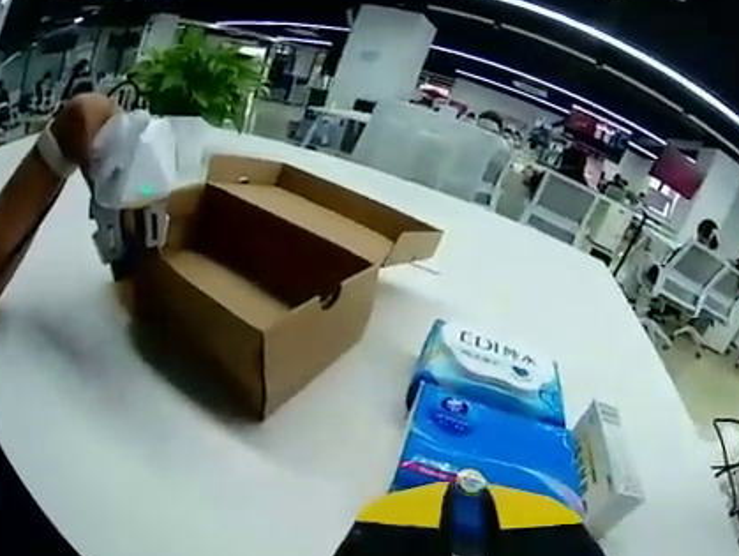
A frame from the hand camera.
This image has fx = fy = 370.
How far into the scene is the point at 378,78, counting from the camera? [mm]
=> 4930mm.
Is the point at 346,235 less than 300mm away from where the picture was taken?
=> No.
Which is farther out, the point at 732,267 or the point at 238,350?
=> The point at 732,267.
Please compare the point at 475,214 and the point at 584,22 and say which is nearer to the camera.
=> The point at 475,214.
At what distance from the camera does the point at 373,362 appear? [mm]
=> 372mm.
